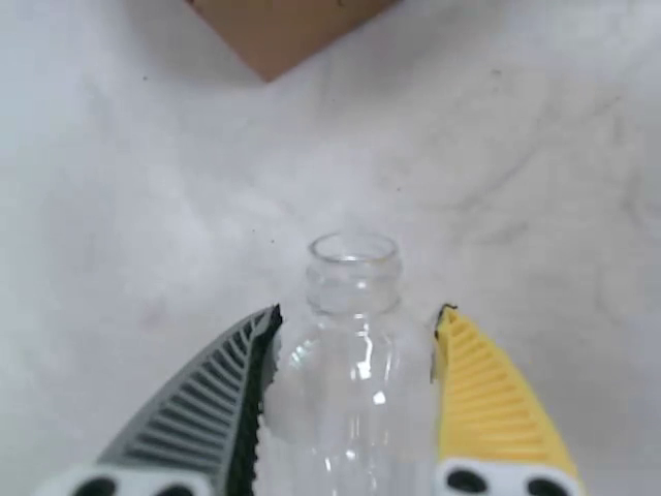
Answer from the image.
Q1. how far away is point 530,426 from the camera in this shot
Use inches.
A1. ~3.4 in

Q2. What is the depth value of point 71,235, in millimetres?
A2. ~177 mm

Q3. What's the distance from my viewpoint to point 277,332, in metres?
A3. ~0.124 m

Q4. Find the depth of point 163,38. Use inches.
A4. ~6.8 in

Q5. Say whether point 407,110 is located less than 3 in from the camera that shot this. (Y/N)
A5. N

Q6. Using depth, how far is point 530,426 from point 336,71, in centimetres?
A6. ~12.5 cm

